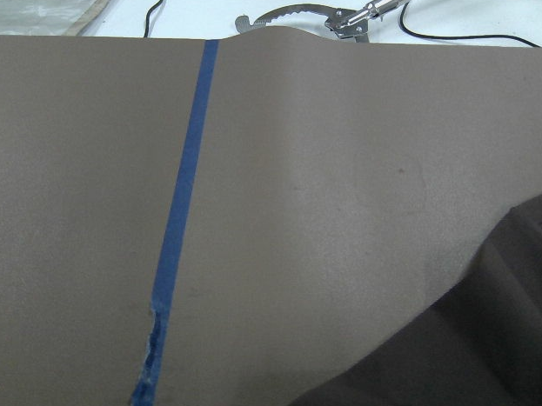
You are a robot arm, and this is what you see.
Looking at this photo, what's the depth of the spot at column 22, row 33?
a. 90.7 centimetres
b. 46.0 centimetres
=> b
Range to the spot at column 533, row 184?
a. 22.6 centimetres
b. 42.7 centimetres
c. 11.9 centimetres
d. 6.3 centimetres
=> a
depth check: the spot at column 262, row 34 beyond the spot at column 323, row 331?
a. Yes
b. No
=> a
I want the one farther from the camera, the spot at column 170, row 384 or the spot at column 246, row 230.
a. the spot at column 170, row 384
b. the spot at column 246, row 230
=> b
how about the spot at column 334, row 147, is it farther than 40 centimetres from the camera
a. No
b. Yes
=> a
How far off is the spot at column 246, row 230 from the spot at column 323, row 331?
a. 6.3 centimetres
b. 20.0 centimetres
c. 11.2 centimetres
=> a
